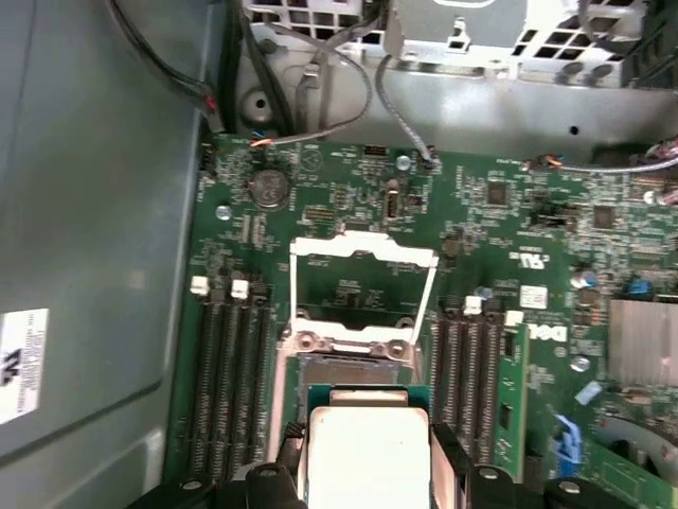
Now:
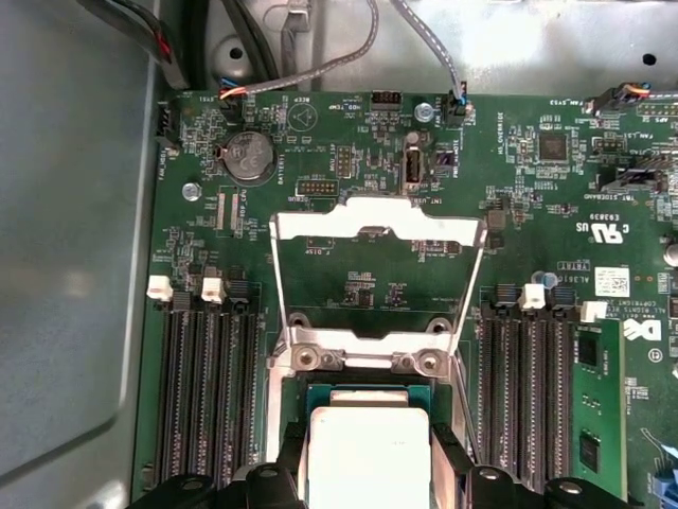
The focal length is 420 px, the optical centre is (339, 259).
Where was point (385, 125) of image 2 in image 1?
[373, 170]
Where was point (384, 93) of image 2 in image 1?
[373, 147]
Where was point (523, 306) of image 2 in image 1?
[465, 312]
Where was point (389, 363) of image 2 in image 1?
[367, 349]
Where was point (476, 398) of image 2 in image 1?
[429, 377]
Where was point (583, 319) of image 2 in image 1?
[505, 323]
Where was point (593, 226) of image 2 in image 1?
[522, 255]
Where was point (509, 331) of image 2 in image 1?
[456, 329]
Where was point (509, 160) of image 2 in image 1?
[464, 202]
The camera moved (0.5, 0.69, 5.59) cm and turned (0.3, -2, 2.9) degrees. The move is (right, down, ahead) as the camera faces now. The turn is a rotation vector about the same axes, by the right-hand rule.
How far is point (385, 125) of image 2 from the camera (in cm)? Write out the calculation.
Same point in image 1: (373, 170)
Lens distortion: small
With the camera's turn undone = (373, 170) rotated by (-0.3, 2, -2.9) degrees = (383, 170)
Disparity in y = 170 - 125 = 45 px
Pixels from centre = 170 - 259 = -89 px
Depth = (focal length * move down - pixels from centre * move ahead) / disparity = (420 * 0.69 - (-89) * 5.59) / 45 = (289.8 - (-497.51)) / 45 = 787.31 / 45 = 17.5 cm
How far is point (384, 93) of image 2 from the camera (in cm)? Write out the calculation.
Same point in image 1: (373, 147)
Lens distortion: small
With the camera's turn undone = (373, 147) rotated by (-0.3, 2, -2.9) degrees = (382, 147)
Disparity in y = 147 - 93 = 54 px
Pixels from centre = 147 - 259 = -112 px
Depth = (focal length * move down - pixels from centre * move ahead) / disparity = (420 * 0.69 - (-112) * 5.59) / 54 = (289.8 - (-626.08)) / 54 = 915.88 / 54 = 17.0 cm
